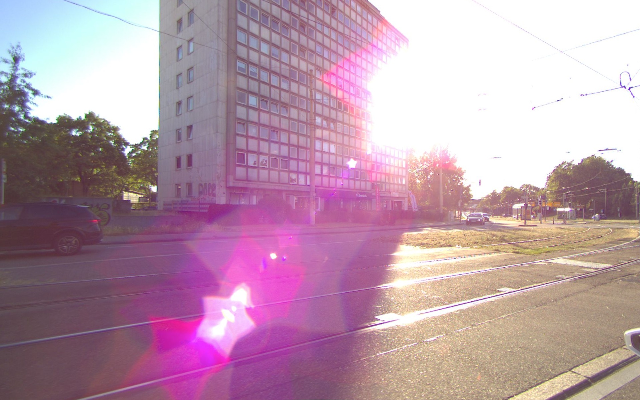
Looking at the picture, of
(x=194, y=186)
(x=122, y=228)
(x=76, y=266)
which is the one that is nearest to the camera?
(x=76, y=266)

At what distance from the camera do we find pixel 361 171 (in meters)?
50.0

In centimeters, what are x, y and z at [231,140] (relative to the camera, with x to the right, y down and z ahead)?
(-880, -572, 3174)

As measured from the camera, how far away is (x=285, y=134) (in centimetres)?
3758

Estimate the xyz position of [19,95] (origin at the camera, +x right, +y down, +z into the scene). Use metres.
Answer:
(-13.24, -4.48, 14.36)

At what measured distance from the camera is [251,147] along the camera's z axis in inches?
1330

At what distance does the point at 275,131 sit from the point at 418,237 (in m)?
24.9

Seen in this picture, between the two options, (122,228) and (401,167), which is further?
(401,167)

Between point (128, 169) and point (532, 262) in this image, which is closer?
point (532, 262)

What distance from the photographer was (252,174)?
3399 cm

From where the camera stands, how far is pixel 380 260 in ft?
28.2

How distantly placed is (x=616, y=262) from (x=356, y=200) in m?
40.6

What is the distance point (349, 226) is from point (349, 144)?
23658 mm

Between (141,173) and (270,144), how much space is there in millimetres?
20363

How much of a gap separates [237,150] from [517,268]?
1138 inches

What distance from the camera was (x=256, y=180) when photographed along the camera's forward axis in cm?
3430

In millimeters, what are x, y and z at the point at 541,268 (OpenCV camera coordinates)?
(5288, 1524, 7926)

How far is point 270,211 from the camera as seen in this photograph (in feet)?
84.3

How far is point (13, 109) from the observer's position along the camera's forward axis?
579 inches

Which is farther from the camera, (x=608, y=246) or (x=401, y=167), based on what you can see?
(x=401, y=167)

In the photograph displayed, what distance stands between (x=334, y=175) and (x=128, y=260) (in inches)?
1433

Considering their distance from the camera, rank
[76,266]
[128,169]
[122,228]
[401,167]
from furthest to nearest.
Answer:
1. [401,167]
2. [128,169]
3. [122,228]
4. [76,266]

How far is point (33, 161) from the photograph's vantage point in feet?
49.1
